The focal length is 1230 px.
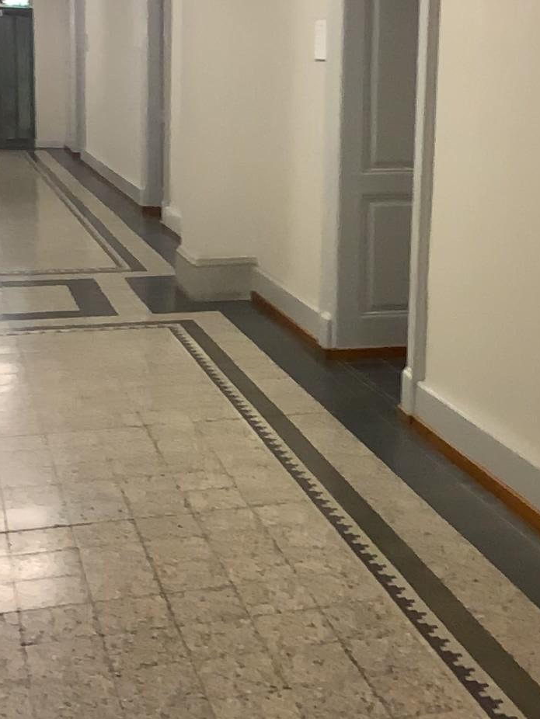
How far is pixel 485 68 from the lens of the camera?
4472mm

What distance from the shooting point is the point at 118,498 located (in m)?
4.33

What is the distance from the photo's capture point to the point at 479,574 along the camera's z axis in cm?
375

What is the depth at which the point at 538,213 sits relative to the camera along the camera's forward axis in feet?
13.6

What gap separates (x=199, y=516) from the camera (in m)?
4.20

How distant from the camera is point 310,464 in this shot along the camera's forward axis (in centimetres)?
474

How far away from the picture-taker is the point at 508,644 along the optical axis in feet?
10.9
